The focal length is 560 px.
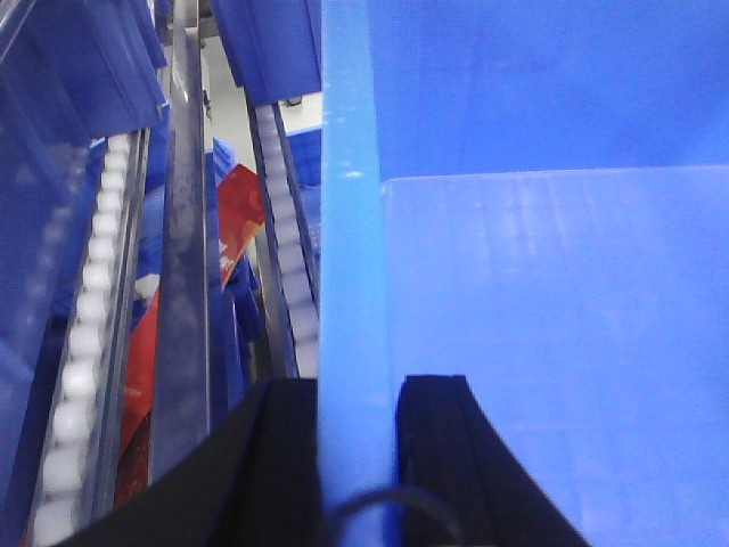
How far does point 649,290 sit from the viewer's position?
0.303m

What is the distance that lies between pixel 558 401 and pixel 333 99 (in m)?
0.185

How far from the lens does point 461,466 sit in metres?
0.083

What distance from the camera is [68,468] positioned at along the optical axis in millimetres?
373

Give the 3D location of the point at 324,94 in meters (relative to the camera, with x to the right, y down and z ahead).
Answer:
(-0.009, -0.050, 0.185)

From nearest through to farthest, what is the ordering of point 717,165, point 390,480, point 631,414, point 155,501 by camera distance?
point 155,501, point 390,480, point 631,414, point 717,165

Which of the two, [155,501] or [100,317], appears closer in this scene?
[155,501]

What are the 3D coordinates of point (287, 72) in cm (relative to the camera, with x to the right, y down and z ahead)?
(-7.2, -20.3, 65.2)

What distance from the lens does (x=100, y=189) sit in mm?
585

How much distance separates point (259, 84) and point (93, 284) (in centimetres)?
29.6

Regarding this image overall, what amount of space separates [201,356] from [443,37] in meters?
0.264

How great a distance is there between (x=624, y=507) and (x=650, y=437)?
36 mm

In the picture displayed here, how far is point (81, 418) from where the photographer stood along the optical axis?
400mm

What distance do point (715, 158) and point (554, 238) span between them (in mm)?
110

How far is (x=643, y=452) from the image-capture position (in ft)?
0.835

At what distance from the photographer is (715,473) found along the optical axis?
0.255m

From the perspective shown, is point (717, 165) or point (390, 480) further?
point (717, 165)

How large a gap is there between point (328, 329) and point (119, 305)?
16.61 inches

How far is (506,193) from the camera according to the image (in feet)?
1.107

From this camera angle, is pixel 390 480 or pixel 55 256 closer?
pixel 390 480

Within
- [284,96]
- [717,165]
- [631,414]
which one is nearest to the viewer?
[631,414]

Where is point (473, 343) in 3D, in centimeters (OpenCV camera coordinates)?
(6.2, 4.8, 28.5)

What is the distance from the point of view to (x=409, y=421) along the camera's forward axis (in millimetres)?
95
